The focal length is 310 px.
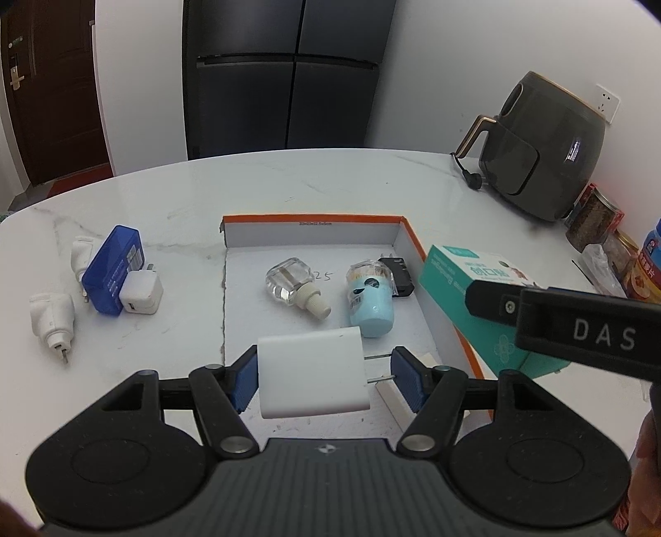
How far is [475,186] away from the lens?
1.930ft

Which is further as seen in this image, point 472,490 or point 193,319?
point 193,319

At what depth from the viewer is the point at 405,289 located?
0.351 metres

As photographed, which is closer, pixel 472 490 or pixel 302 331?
pixel 472 490

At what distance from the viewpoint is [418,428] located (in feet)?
0.217

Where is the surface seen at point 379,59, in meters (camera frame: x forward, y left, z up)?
(1.123, -0.227, 1.014)

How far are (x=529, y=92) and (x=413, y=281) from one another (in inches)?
19.51

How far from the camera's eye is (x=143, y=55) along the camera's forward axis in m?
0.731

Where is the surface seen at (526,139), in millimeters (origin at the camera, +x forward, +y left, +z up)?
(473, -392, 285)

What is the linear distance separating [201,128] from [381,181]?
3.178 ft

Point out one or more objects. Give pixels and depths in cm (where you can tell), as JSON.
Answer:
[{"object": "blue box", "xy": [112, 269], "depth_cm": 25.5}, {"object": "light blue bottle", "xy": [370, 304], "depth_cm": 29.1}, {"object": "white charger plug", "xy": [312, 372], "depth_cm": 13.0}, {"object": "orange-edged box tray", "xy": [314, 219], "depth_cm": 36.5}, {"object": "dark air fryer", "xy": [550, 145], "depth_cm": 45.0}, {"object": "clear glass bottle", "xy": [296, 285]}]

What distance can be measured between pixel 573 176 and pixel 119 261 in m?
0.787

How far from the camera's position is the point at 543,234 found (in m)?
0.542

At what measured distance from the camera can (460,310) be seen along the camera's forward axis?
6.34 inches

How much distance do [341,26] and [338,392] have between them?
137.9 cm

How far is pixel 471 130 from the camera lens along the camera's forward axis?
0.566 m

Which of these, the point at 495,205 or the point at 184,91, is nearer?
the point at 495,205

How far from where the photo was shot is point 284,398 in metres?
0.125
